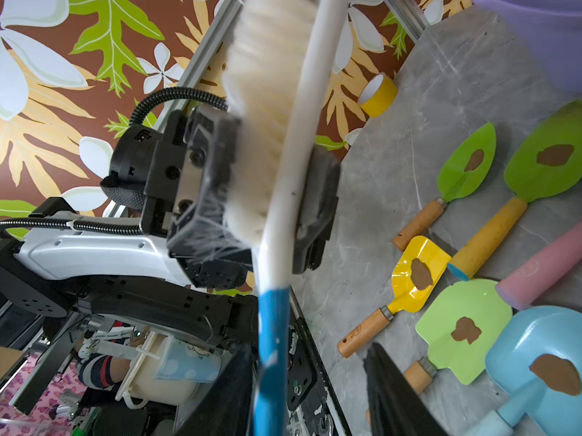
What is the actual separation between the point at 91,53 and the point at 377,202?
25.01 inches

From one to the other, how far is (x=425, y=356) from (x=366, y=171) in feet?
1.237

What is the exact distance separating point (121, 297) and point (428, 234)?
1.431ft

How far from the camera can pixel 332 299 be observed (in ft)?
1.475

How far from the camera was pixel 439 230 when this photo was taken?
0.329m

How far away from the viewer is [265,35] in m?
0.074

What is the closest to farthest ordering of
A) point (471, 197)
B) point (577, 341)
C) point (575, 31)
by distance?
point (577, 341), point (575, 31), point (471, 197)

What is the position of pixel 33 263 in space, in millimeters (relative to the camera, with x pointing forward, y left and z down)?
(270, 263, 43)

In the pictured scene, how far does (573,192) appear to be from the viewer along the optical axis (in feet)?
0.731

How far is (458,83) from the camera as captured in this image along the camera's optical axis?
42.7cm

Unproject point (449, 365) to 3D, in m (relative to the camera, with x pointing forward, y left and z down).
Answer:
(0.245, -0.166, 0.143)

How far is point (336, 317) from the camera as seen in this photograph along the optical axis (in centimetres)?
42.0

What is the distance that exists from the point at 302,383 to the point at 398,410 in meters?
0.400

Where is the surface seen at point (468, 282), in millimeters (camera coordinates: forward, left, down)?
(259, -197, 66)

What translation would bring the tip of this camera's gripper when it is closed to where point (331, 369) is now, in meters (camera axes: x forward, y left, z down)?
(0.283, -0.058, 0.169)

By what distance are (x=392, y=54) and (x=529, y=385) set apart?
0.746 metres

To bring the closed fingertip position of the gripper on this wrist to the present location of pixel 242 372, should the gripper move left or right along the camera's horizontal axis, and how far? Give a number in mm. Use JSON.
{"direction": "left", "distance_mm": 22}

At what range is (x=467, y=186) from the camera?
31.7 cm

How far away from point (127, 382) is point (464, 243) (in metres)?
0.796

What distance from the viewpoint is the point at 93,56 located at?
52.0cm

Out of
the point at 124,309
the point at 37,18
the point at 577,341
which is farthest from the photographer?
the point at 37,18

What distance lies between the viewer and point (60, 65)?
0.513m

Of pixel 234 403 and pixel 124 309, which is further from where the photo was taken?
pixel 124 309

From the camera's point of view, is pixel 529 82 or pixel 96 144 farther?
pixel 96 144

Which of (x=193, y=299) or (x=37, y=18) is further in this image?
(x=37, y=18)

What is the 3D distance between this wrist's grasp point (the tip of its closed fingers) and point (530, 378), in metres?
0.230

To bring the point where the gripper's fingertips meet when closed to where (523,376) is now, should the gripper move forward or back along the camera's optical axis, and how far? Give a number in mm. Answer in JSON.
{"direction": "forward", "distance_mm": 101}
